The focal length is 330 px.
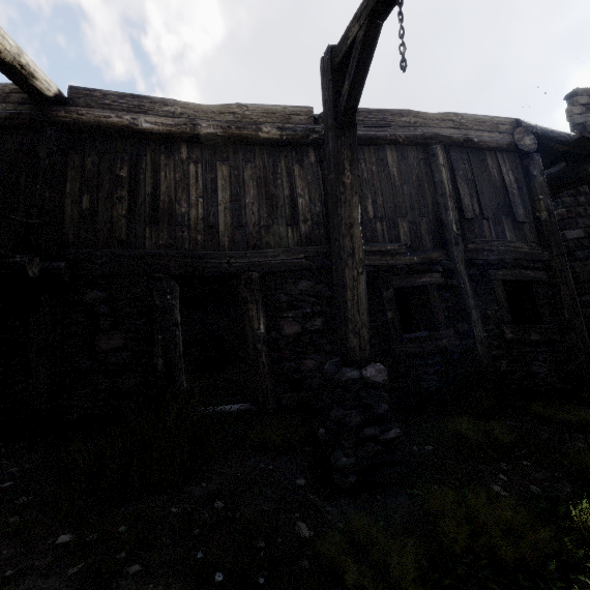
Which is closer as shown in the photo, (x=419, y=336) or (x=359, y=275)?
(x=359, y=275)

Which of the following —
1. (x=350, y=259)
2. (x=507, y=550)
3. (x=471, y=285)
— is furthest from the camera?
(x=471, y=285)

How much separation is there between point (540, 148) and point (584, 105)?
8.79m

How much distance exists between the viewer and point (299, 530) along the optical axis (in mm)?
2859

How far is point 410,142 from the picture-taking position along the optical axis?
6.78m

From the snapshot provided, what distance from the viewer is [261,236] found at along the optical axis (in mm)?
5923

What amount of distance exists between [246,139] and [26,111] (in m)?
3.51

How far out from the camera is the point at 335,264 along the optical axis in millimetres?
3846

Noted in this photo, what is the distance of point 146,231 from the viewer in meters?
5.54

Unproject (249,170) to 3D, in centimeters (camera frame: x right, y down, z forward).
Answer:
(-83, -230, 610)

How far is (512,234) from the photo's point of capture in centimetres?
697

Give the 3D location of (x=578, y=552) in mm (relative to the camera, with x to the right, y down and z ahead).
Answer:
(2206, 2004, 2582)

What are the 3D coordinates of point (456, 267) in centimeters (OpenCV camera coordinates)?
(319, -54, 650)

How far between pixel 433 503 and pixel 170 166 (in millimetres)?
6080

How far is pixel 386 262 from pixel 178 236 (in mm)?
3791

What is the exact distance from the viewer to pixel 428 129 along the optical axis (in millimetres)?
6894

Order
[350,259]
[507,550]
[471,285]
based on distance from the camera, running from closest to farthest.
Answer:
[507,550], [350,259], [471,285]

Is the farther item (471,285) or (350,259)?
(471,285)

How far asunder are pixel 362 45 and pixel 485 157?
5.45 metres

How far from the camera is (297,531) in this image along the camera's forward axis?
2853 mm

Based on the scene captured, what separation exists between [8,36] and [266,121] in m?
3.73

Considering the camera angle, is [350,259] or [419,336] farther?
[419,336]

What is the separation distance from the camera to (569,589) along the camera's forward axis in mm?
2336
